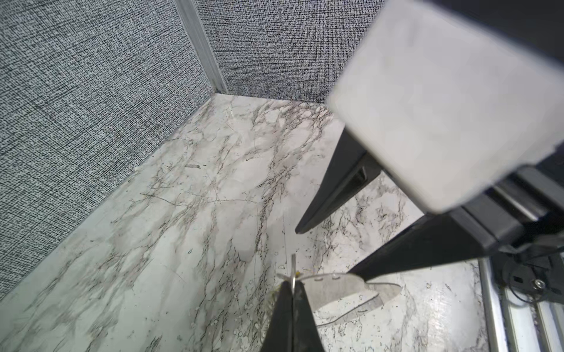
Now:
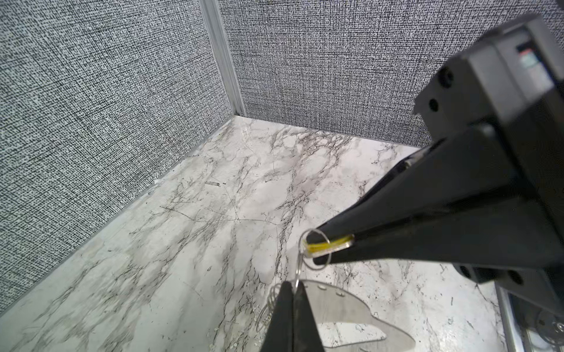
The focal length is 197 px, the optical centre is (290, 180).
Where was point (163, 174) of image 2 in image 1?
[143, 160]
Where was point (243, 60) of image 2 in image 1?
[216, 30]
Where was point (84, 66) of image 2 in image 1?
[32, 47]
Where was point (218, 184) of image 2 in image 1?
[198, 166]
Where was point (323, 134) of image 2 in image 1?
[307, 105]
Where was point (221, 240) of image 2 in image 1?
[201, 223]
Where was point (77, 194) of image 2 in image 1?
[51, 187]
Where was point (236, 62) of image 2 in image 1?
[209, 32]
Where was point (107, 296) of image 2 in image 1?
[91, 284]
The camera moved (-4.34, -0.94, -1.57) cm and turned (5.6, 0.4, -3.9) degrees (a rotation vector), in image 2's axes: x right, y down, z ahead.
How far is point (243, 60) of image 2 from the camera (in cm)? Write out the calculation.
Match in image 1: (216, 30)
Lens distortion: small, but non-square pixels can throw off triangulation
Estimated depth ≈ 64.0 cm
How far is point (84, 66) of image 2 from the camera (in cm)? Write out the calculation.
Match in image 1: (32, 47)
Lens distortion: small, but non-square pixels can throw off triangulation
Estimated depth ≈ 38.3 cm
